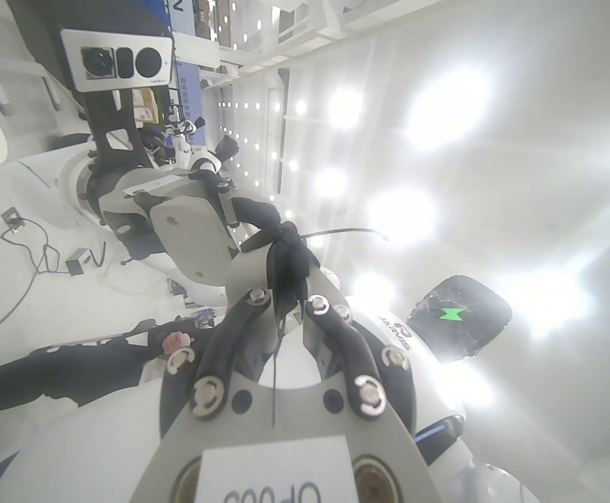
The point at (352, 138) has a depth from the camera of 437 cm.
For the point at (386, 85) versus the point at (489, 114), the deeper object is the point at (386, 85).
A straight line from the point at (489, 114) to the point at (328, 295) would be 422 cm long.
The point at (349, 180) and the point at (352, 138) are 82 cm apart.
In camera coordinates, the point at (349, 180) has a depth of 457 cm.
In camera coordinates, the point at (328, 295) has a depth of 10 cm.
